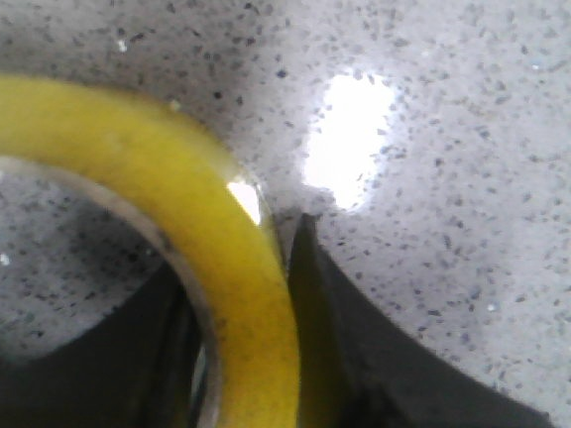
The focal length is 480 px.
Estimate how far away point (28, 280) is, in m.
0.139
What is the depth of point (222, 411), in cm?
9.3
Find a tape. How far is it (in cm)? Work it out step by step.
Location: (118, 145)
Endpoints: (3, 75), (299, 374)
Size in the image = √((299 − 3)² + (374 − 75)²) = 421 px
True size ≈ 7.6 cm
Depth = focal length × true size ÷ size in the image = 480 × 7.6 ÷ 421 = 8.7 cm
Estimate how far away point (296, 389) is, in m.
0.093
